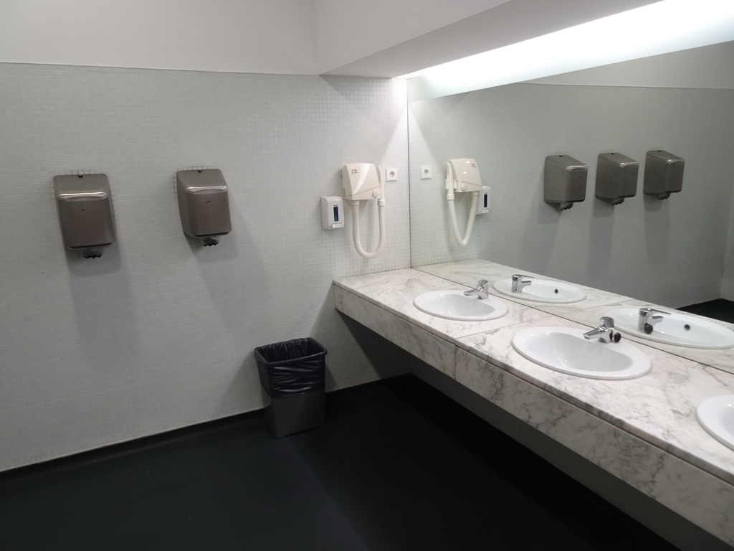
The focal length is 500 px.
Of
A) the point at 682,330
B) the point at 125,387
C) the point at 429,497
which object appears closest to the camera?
the point at 682,330

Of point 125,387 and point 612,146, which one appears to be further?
point 125,387

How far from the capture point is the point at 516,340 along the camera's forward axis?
1.94 metres

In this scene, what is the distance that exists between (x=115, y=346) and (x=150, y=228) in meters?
0.65

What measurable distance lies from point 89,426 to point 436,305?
195 cm

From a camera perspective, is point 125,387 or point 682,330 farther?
point 125,387

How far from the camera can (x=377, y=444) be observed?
2.73 m

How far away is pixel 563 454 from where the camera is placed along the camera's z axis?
2322 millimetres

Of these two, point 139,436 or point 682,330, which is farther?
point 139,436

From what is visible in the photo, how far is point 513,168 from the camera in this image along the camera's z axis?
2.54 metres

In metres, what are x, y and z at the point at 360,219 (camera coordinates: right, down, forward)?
(-0.04, -0.35, 3.14)

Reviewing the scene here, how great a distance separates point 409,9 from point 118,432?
8.34 feet

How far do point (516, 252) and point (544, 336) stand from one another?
66 cm

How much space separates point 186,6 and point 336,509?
8.23 feet

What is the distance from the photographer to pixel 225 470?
8.41 ft

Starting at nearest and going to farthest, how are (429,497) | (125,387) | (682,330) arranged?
(682,330) < (429,497) < (125,387)

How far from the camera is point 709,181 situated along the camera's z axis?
5.67 feet

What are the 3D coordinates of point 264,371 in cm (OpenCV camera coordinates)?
(-57, 53, 280)

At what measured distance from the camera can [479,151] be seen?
8.97ft

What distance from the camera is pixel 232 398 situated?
2980mm

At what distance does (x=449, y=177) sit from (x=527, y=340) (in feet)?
4.33

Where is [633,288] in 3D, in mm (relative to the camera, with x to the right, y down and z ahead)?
(1080, 54, 2033)

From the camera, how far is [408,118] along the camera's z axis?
10.4 ft
